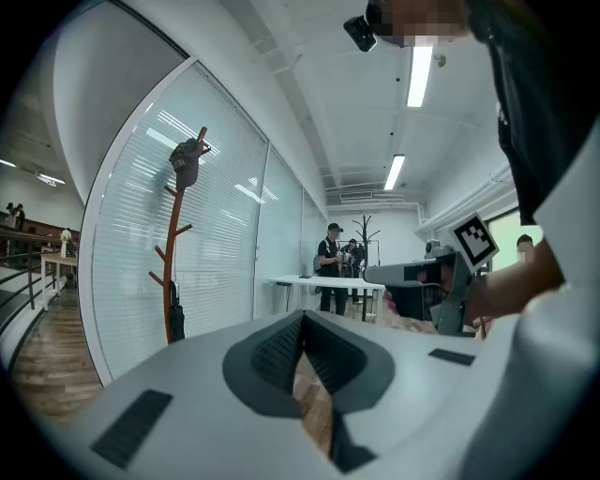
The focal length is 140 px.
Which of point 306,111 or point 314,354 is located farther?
point 306,111

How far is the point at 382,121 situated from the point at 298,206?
2.291m

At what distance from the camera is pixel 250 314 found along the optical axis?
1116mm

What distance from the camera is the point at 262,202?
4.338 feet

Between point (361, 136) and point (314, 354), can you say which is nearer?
point (314, 354)

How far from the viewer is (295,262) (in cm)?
205.9

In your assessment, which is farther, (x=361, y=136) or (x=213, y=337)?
(x=361, y=136)

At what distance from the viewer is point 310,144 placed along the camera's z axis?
282.3 cm

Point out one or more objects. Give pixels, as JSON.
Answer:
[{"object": "umbrella", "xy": [175, 321]}, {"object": "stand", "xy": [168, 272]}]

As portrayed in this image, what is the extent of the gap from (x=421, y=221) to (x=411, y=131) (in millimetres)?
2666

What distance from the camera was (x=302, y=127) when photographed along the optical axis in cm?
235.8

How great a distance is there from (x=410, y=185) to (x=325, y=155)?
275.2cm

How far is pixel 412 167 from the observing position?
9.019 ft

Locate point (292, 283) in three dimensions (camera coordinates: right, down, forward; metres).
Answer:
(-0.078, 0.410, 1.294)

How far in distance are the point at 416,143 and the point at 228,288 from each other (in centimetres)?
386.4

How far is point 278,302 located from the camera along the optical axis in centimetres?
156.8

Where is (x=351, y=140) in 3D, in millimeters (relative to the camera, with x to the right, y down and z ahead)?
(1076, -2128, 2542)

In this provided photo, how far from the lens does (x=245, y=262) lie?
1.105 m
